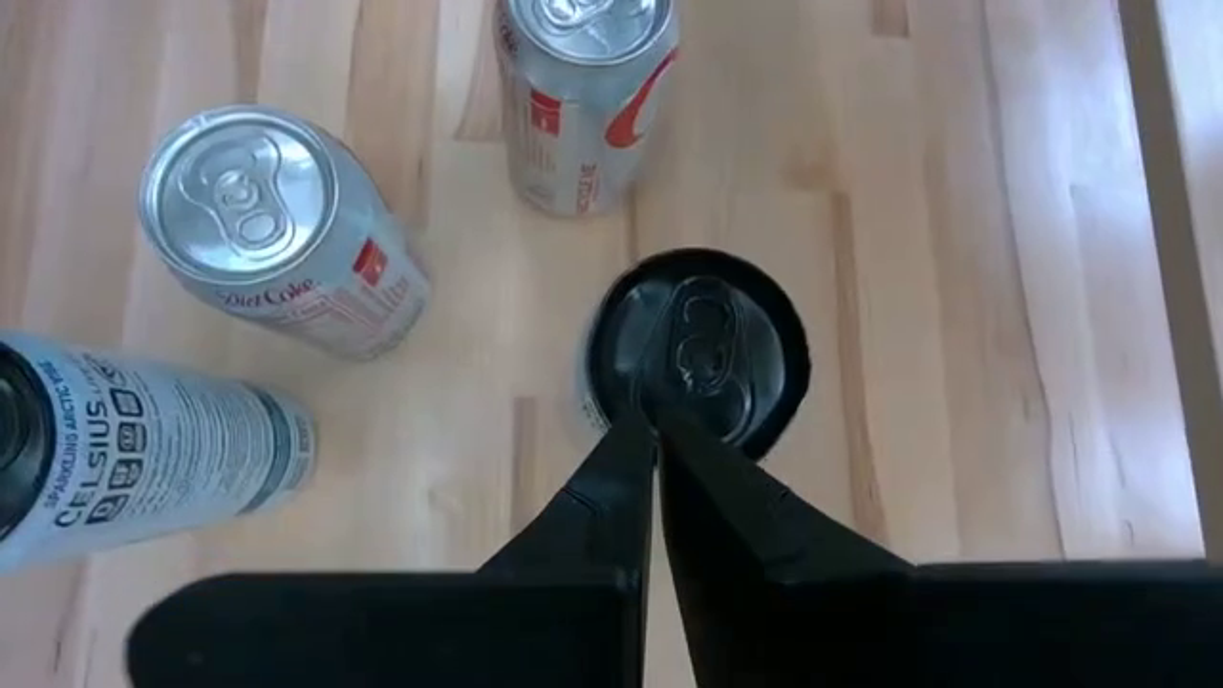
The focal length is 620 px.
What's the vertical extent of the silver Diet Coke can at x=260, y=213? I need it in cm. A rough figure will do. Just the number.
12

